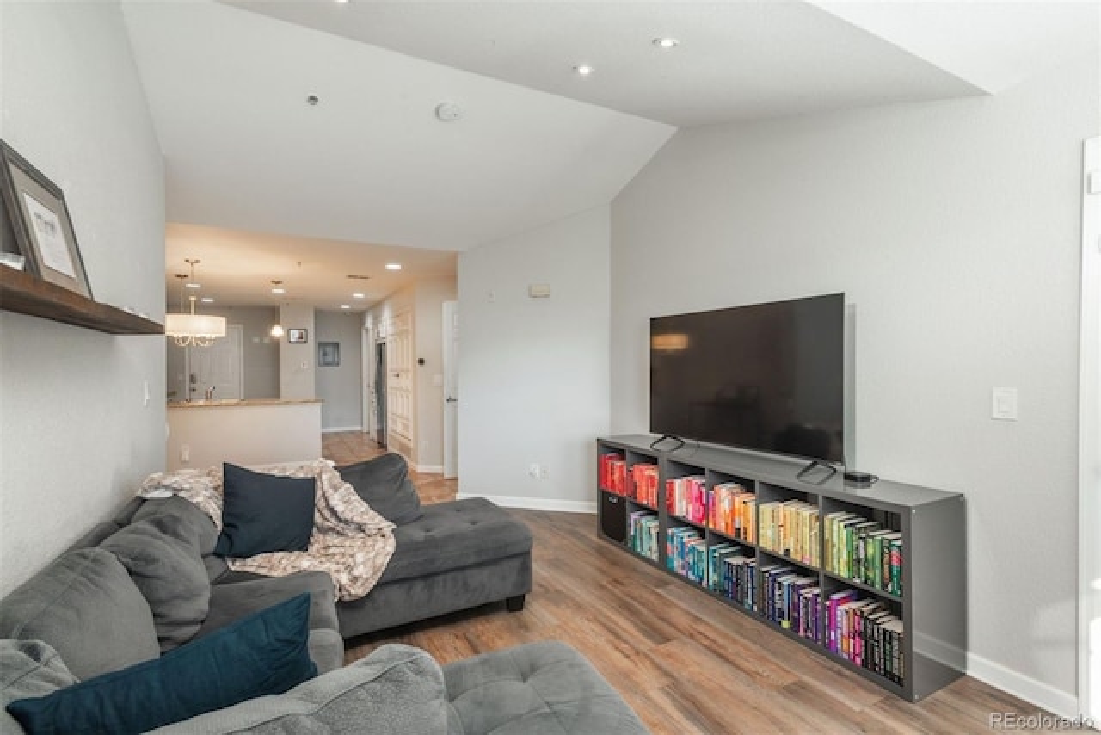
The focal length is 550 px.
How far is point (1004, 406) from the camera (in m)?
2.240
